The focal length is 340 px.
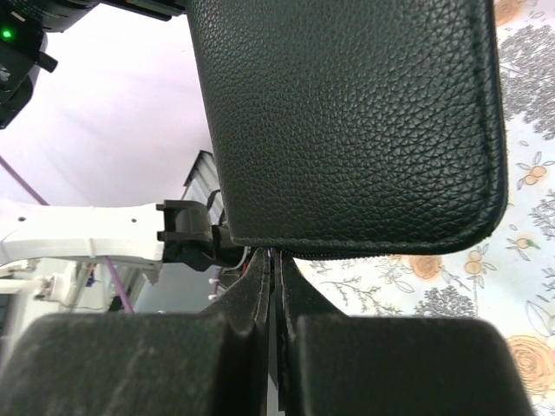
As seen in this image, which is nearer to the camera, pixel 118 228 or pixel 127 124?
pixel 118 228

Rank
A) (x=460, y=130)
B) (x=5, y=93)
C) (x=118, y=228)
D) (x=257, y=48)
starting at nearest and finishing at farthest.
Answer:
(x=460, y=130) < (x=257, y=48) < (x=5, y=93) < (x=118, y=228)

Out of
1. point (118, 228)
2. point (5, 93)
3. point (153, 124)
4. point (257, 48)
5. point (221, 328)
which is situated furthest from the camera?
point (153, 124)

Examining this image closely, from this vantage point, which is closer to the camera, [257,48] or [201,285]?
[257,48]

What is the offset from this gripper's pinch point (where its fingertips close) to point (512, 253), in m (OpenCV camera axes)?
(0.188, 0.014, 0.119)

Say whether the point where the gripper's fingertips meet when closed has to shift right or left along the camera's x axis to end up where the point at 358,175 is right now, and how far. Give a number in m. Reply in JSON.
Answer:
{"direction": "right", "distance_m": 0.023}

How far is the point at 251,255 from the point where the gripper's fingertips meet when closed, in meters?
0.38

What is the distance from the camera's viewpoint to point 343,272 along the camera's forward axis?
0.39 meters

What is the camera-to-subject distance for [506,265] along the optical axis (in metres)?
0.27

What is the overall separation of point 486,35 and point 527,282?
0.25m

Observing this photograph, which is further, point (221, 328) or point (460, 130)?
point (460, 130)

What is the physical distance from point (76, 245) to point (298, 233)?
38.8cm

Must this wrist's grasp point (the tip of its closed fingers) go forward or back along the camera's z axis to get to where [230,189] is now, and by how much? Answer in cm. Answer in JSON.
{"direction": "back", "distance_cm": 2.4}

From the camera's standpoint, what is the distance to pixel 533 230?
261 millimetres

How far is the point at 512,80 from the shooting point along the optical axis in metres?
0.30

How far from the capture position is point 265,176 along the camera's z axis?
0.369ft

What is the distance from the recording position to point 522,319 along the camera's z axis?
0.834ft

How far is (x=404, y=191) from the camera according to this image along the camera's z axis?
0.280 ft

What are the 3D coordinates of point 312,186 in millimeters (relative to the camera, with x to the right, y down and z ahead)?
(10, -7, 102)

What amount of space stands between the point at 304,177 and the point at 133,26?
2.050 feet

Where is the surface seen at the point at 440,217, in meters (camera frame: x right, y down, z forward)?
(0.039, 0.001, 0.081)

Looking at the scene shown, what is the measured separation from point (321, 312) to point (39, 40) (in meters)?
0.27

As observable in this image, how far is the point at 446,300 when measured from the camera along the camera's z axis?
11.77 inches

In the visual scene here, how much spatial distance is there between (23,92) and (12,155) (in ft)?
1.53

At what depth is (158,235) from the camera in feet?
1.43

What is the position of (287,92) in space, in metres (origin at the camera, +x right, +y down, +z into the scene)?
(0.003, -0.036, 0.102)
